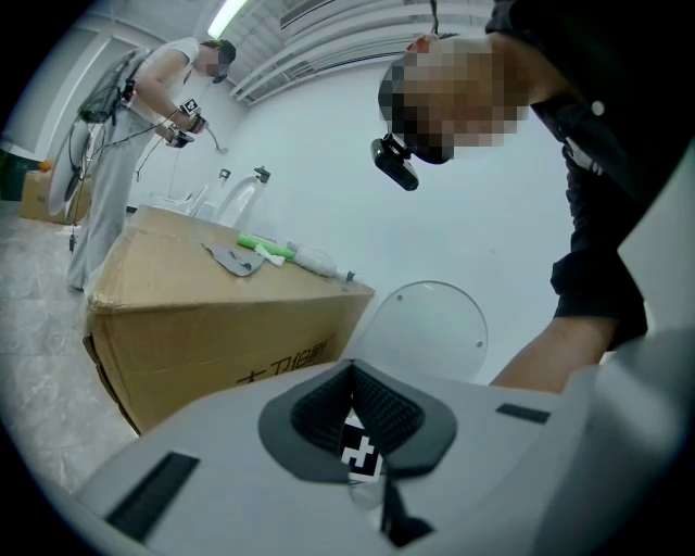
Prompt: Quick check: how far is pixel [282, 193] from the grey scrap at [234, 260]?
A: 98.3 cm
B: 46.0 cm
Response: A

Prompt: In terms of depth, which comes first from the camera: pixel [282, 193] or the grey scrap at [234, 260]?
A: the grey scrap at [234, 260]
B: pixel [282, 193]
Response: A

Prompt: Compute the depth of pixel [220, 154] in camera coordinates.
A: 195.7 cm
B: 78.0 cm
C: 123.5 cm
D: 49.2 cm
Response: A

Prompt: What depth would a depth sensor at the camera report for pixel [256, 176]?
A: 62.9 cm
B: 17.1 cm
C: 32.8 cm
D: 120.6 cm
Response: D

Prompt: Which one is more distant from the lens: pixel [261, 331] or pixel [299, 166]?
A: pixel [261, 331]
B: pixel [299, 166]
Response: B

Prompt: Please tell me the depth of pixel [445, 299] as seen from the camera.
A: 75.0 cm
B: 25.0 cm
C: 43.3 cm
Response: C

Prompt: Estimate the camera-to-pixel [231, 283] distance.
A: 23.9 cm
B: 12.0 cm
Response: A

